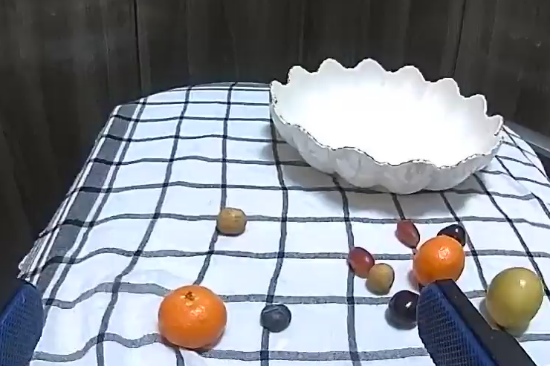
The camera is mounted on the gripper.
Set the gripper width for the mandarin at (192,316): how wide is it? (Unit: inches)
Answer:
1.8 inches
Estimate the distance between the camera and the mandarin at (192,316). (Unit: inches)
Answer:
11.4 inches
